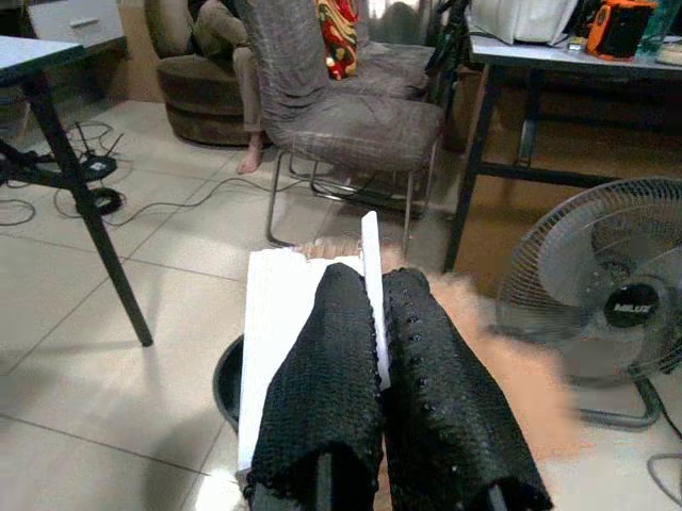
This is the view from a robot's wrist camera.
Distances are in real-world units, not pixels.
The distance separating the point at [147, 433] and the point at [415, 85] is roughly 1315 millimetres.
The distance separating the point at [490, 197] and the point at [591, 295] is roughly 344 millimetres.
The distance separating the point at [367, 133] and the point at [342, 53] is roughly 509 millimetres.
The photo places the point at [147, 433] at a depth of 907 millimetres.
